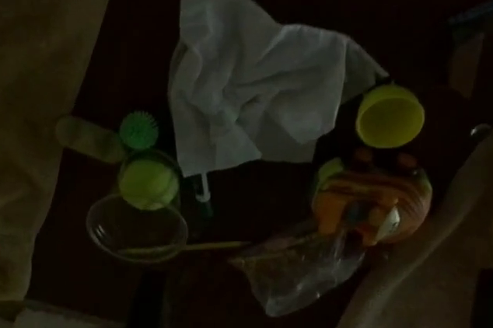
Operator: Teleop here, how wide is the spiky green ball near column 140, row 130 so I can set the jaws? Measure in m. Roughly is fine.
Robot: Probably around 0.04 metres.
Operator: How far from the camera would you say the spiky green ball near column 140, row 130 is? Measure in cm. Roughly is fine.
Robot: The depth is 55 centimetres.
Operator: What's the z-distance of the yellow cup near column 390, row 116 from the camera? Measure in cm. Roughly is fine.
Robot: It's about 52 centimetres away.
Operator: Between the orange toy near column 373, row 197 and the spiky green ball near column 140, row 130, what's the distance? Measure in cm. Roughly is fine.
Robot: Looks like 24 centimetres.
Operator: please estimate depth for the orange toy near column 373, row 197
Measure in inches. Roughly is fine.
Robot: I'd say 22 inches.
